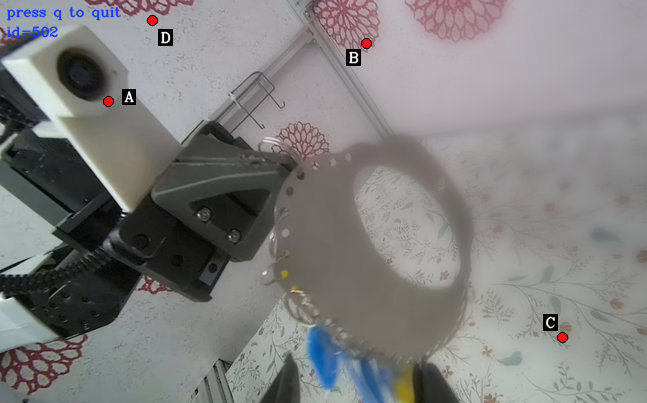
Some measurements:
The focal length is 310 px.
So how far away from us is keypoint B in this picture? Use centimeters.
74.5 cm.
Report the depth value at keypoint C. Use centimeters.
29.3 cm.
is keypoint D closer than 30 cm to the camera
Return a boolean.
False
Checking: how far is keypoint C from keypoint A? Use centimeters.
42.4 cm.
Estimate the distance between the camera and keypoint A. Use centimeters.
16.8 cm.
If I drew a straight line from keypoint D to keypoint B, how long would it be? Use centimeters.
45.5 cm.
